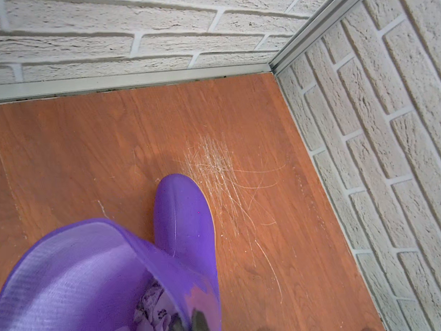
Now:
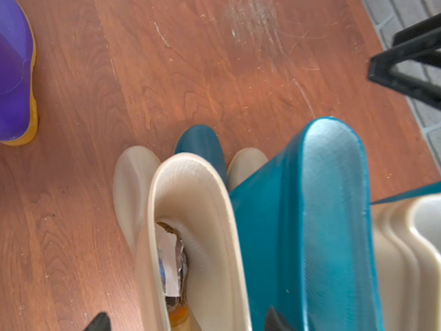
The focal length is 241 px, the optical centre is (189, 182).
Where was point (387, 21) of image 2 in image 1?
[319, 151]
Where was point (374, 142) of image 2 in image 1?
[326, 291]
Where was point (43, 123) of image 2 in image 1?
out of view
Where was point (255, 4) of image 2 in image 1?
[212, 155]
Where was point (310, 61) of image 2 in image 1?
[267, 214]
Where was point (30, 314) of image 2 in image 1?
out of view
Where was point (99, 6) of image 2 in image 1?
[17, 189]
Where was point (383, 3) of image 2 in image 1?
[316, 137]
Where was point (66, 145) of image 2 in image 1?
out of view
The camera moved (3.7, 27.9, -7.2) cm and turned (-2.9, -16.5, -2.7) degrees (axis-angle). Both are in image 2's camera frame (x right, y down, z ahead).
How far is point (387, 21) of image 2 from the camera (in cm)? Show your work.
Match in image 1: (319, 151)
Lens distortion: small, but non-square pixels can throw off triangulation
Estimated depth ≈ 57.3 cm
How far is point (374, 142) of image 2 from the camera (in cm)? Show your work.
Match in image 1: (326, 291)
Lens distortion: small, but non-square pixels can throw off triangulation
Estimated depth ≈ 48.1 cm
